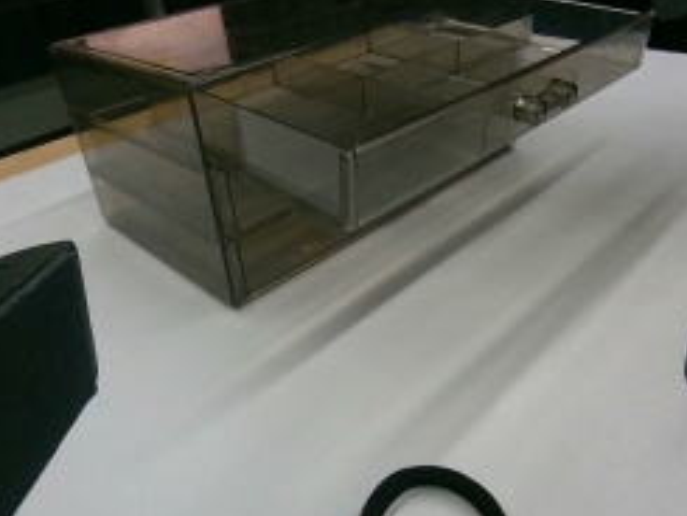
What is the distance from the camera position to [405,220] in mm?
347

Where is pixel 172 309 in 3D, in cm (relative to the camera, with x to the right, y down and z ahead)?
(-8.1, 2.5, 28.9)

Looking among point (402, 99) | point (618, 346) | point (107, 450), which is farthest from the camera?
point (402, 99)

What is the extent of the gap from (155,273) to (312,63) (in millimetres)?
133

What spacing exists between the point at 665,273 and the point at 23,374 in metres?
0.287

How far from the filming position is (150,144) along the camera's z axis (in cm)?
27.5

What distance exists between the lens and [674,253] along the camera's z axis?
0.301 m

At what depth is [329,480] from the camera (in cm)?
20.1

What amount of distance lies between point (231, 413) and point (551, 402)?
0.120 m

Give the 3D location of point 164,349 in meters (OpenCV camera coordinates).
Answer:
(-0.079, 0.040, 0.265)

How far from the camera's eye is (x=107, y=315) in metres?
0.289

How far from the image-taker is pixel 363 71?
0.292m

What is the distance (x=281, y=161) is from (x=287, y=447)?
4.01 inches

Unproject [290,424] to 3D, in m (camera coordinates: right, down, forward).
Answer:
(-0.020, 0.062, 0.224)

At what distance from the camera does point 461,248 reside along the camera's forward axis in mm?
319

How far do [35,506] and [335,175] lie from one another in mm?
149

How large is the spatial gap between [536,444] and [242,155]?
0.154m

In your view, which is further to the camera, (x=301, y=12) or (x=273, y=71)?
(x=301, y=12)

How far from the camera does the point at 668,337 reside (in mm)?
249

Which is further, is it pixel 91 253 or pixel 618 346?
pixel 91 253

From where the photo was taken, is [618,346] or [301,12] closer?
[618,346]

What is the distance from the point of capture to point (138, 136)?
0.916 ft

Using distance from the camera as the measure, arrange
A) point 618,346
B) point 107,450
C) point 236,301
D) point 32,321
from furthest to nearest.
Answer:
point 236,301 > point 618,346 > point 107,450 > point 32,321
